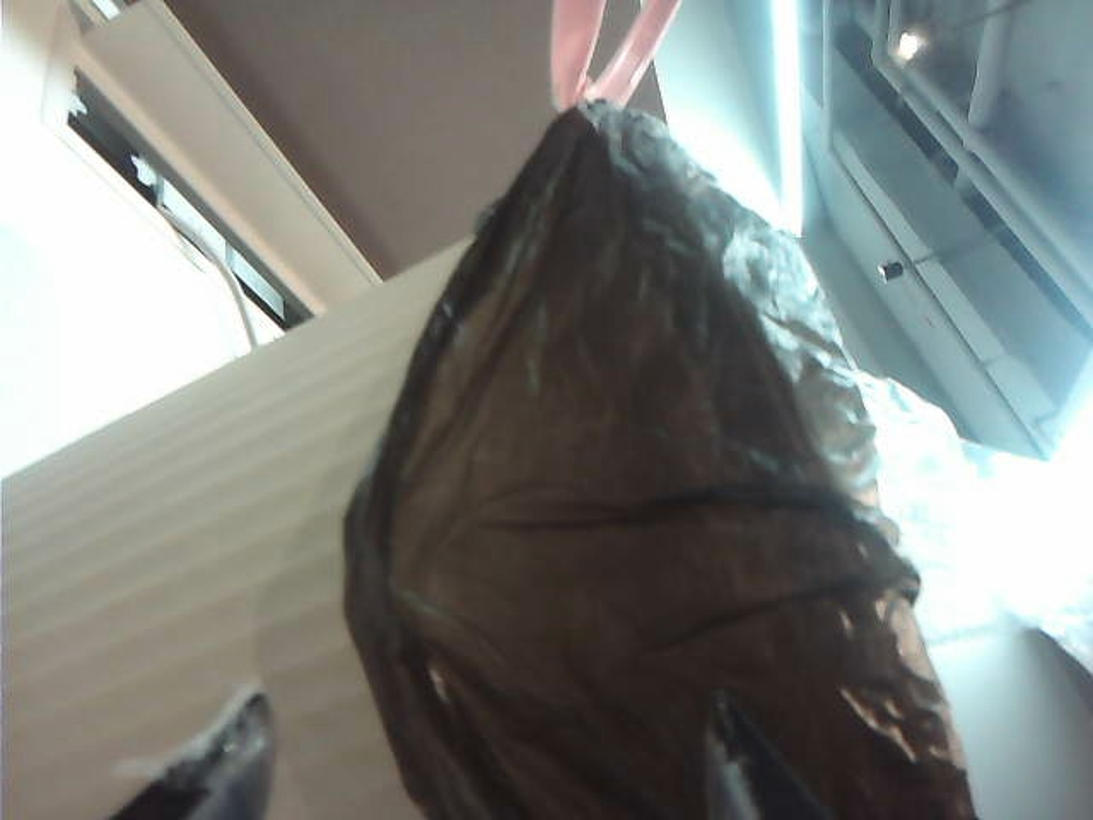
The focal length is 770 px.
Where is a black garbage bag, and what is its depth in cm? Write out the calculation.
Location: (617, 528)
Edges: (347, 565), (871, 438)
Size in the image = √((871 − 347)² + (565 − 438)²) = 539 px
Actual size ≈ 9.1 cm
Distance = focal length × actual size / size in the image = 770 × 9.1 / 539 = 13.0 cm
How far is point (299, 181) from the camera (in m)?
0.607
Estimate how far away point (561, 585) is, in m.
0.125
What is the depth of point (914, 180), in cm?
490.6
